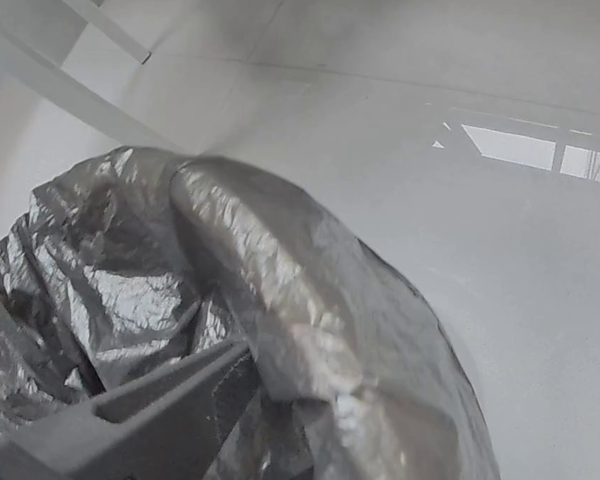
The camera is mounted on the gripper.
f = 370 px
Taking depth into account, what's the distance between the spot at pixel column 222, row 22 and the spot at pixel column 293, row 172, in centimetres? Just the number.
34.0
Estimate the camera's range to the spot at pixel column 522, row 451. [centimetres] Just the number.
23.9
Given 18 cm, is the spot at pixel column 293, row 172 nearer the camera than that?
No
The spot at pixel column 222, row 22 is how far from the camera, in centimetres? Just the number.
55.4
Estimate the distance between the camera and the spot at pixel column 451, row 34. [centimetres] Just the number.
32.8
Report the point-to-point distance between the spot at pixel column 485, row 336 and the spot at pixel column 451, row 34. [centimetres] Just the number.
30.9
